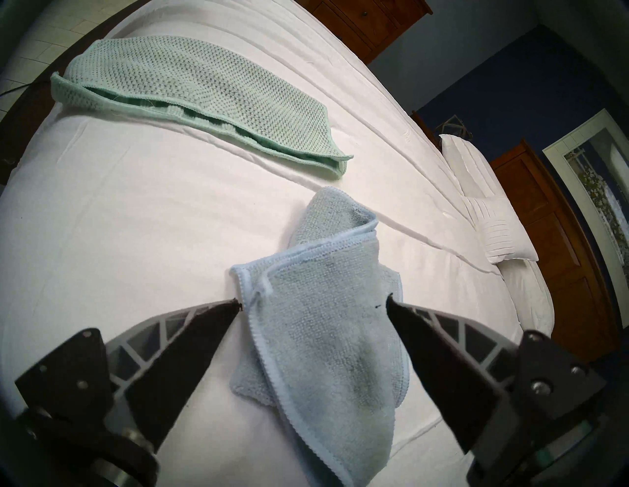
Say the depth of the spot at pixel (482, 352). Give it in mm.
Looks like 62 mm.
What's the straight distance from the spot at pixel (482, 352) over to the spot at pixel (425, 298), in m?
It comes to 0.227 m.
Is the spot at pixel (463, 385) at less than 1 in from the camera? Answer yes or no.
no
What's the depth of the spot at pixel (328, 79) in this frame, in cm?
It's about 42.3 cm away.
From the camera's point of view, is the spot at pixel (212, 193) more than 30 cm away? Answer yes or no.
no
